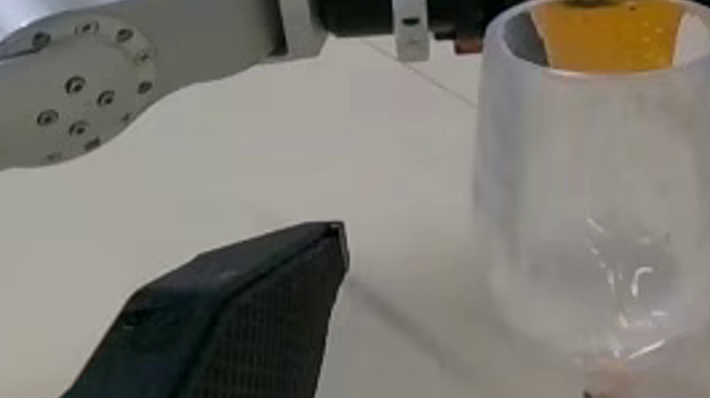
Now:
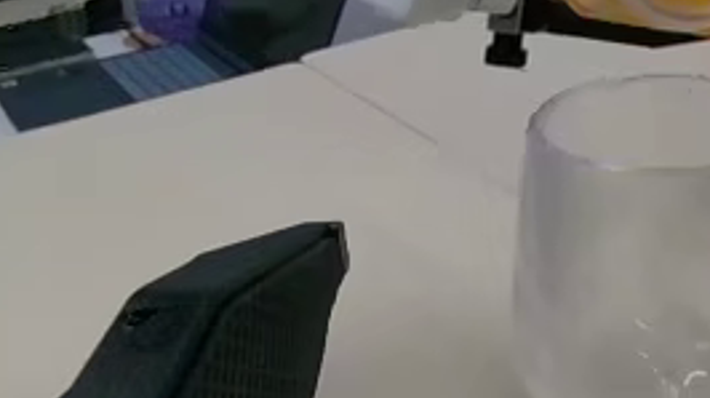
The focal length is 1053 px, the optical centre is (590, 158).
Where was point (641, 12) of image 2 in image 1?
moved
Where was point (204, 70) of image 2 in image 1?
hidden
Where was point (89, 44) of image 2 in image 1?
out of view
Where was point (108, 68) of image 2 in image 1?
out of view
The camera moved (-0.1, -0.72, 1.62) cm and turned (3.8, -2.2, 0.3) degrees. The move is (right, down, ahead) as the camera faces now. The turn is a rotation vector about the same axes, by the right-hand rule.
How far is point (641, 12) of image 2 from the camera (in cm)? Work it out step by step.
In image 1: it moved, so can't triangulate
Estimated depth: about 25.7 cm
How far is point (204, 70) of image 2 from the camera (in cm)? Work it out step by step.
In image 1: hidden, so can't triangulate
Estimated depth: about 99.9 cm
